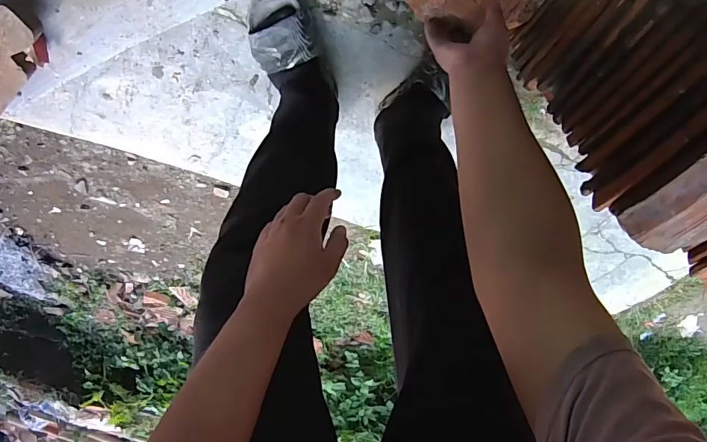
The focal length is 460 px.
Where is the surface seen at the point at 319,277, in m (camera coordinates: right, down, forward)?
(-0.037, 0.060, 0.491)

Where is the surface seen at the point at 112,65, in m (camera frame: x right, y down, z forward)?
(-0.485, -0.337, 0.821)

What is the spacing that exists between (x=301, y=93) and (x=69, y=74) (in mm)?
464

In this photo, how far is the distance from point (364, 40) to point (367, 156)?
0.954ft

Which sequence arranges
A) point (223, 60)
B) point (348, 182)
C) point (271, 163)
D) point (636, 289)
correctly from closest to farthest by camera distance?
point (271, 163) < point (223, 60) < point (348, 182) < point (636, 289)

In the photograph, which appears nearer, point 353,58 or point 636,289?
point 353,58

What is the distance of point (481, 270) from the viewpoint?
15.33 inches

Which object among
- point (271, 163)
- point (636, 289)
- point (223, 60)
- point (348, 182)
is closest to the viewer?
point (271, 163)

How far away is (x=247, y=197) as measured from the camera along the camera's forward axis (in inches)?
25.58

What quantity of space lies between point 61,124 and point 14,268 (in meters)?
0.897

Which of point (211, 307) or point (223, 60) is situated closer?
point (211, 307)

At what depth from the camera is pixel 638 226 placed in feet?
1.544

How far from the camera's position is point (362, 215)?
118.6 centimetres

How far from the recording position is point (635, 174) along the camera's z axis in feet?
1.431

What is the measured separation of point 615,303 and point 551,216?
56.43 inches

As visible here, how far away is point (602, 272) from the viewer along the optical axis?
1.376 m

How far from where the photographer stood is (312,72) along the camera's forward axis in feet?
2.524

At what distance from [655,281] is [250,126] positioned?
4.677ft

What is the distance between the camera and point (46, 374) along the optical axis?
1657mm

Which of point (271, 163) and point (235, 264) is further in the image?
point (271, 163)

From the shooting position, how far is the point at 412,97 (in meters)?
0.824

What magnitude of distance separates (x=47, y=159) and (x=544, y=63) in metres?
1.195

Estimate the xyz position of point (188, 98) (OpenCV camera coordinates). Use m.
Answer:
(-0.341, -0.265, 0.905)
